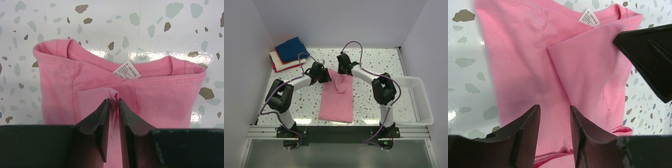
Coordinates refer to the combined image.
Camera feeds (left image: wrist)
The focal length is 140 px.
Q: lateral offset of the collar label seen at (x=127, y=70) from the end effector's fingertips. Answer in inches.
0.8 in to the right to line up with the collar label seen at (x=127, y=70).
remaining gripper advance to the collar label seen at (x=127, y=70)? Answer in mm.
The collar label seen at (x=127, y=70) is 64 mm ahead.
